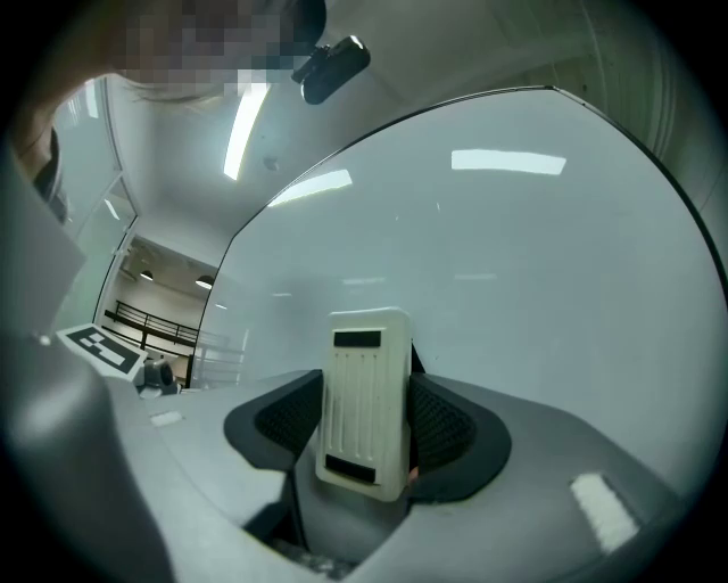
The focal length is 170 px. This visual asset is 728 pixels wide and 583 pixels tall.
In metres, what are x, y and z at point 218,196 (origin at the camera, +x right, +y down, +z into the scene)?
(-2.074, -1.308, 1.824)

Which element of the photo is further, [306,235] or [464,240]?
[306,235]

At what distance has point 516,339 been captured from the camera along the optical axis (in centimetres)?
8.5

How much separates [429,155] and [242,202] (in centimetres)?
279.0

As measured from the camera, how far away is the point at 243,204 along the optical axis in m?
2.05

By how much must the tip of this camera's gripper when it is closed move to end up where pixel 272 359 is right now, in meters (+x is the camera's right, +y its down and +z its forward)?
(-0.122, 0.046, 0.107)

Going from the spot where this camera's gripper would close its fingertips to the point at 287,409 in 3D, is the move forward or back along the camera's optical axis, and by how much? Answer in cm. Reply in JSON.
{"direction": "back", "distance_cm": 4.3}

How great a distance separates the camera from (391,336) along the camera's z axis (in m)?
0.09

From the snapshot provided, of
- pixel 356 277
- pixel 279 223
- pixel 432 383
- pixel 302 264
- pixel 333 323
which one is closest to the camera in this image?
pixel 432 383

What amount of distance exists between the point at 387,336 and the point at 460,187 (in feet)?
0.54

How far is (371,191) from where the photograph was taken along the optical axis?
0.22 meters

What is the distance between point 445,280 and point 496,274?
39 mm

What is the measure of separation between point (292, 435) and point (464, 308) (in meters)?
0.13

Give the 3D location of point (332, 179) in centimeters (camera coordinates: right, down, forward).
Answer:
(-6.6, -22.2, 31.3)

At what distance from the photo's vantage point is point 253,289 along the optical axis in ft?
1.09

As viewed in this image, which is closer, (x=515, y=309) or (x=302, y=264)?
(x=515, y=309)

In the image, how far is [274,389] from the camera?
6.6 cm

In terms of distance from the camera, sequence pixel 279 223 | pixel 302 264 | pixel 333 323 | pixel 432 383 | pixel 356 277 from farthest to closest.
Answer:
1. pixel 279 223
2. pixel 302 264
3. pixel 356 277
4. pixel 333 323
5. pixel 432 383

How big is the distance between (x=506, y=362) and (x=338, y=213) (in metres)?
0.26

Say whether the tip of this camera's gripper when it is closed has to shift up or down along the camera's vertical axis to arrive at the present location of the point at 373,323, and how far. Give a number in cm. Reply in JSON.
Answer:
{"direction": "up", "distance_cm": 3.3}

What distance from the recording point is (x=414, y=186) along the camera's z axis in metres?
0.18

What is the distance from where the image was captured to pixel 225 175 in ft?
5.13

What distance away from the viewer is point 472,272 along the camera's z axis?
0.12 meters

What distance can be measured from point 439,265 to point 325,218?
0.20m

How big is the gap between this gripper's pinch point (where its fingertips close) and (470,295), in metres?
0.10

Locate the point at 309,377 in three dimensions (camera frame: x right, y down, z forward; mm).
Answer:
(-31, 50, 88)
